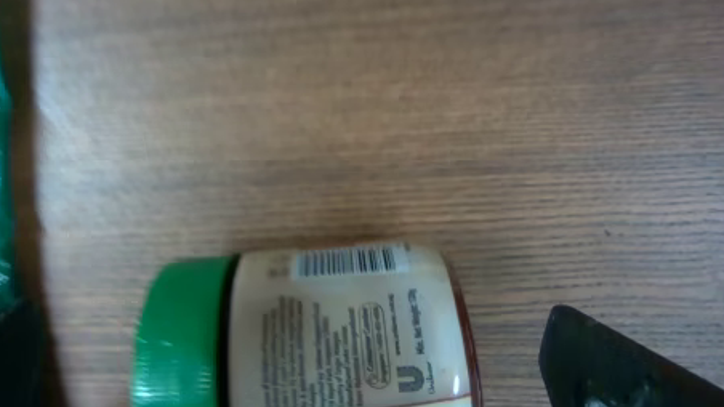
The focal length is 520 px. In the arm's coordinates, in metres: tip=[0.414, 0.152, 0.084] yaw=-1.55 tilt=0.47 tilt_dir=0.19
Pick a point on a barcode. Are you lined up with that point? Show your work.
Barcode: pixel (369, 260)
Going straight down, the gripper lands at: (304, 279)
Offset right in the picture ≈ 0.017 m
Offset up in the picture ≈ 0.005 m
Picture right, in the arm's axes = (cos(yaw), sin(yaw)) = (cos(-1.55), sin(-1.55)) = (0.021, -1.000)
Picture up, in the arm's axes = (-sin(yaw), cos(yaw)) = (1.000, 0.021)
Move = offset right × picture right + offset up × picture up = 0.017 × (0.021, -1.000) + 0.005 × (1.000, 0.021) = (0.005, -0.017) m
Target = tip + move = (0.414, 0.152) + (0.005, -0.017) = (0.419, 0.135) m
Length of the move = √(0.005² + (-0.017)²) = 0.018 m
Lined up (within 0.02 m)? 0.018 < 0.02, so yes
